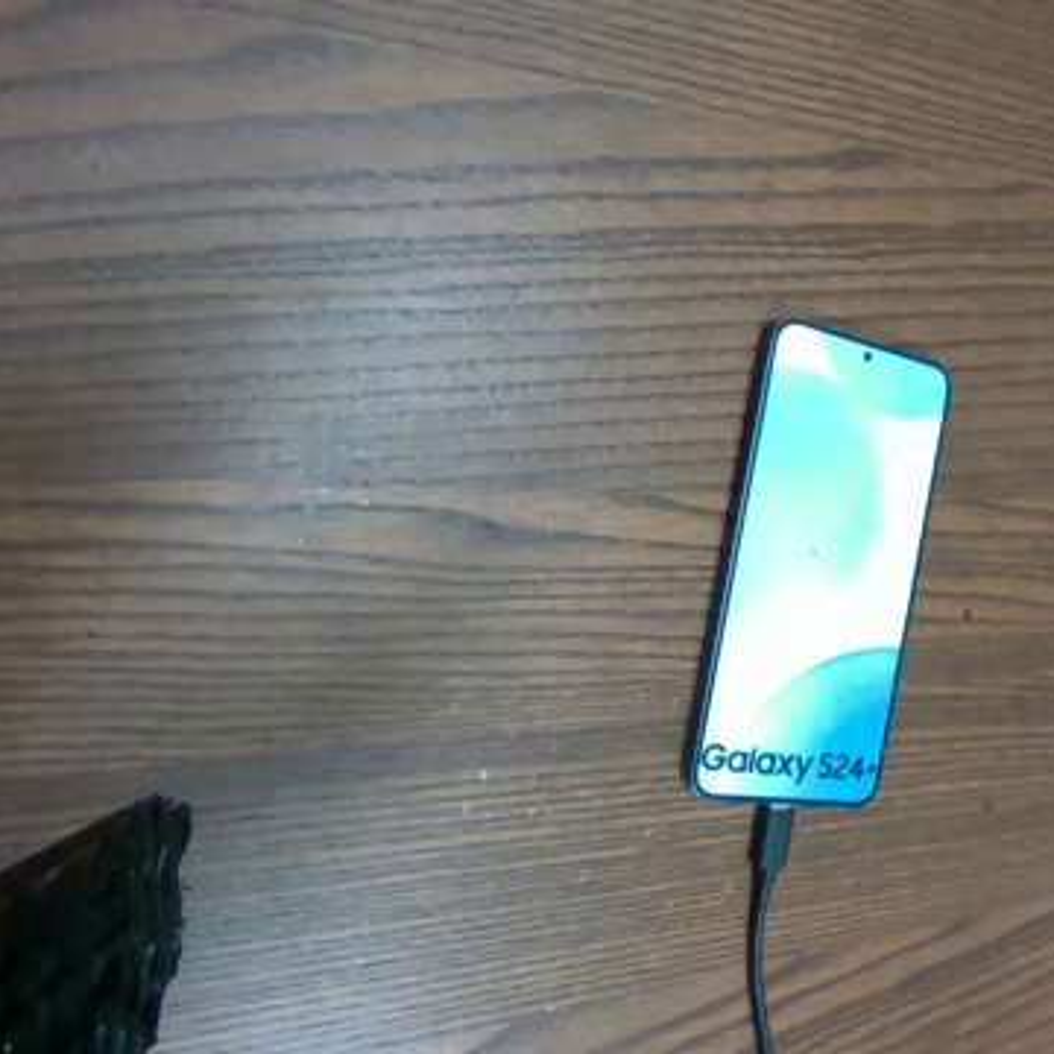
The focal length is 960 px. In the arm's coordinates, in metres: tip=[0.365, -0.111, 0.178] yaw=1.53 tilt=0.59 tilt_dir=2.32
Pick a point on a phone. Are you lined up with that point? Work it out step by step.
Phone: pixel (803, 668)
Spot straight below the gripper: (358, 618)
Offset right in the picture ≈ 0.142 m
Offset up in the picture ≈ -0.023 m
Picture right, in the arm's axes = (cos(yaw), sin(yaw)) = (cos(1.53), sin(1.53)) = (0.041, 0.999)
Picture up, in the arm's axes = (-sin(yaw), cos(yaw)) = (-0.999, 0.041)
Move = offset right × picture right + offset up × picture up = 0.142 × (0.041, 0.999) + (-0.023) × (-0.999, 0.041) = (0.029, 0.141) m
Target = tip + move = (0.365, -0.111) + (0.029, 0.141) = (0.394, 0.030) m
Length of the move = √(0.029² + 0.141²) = 0.144 m
Lined up (within 0.02 m)? 0.144 ≥ 0.02, so no
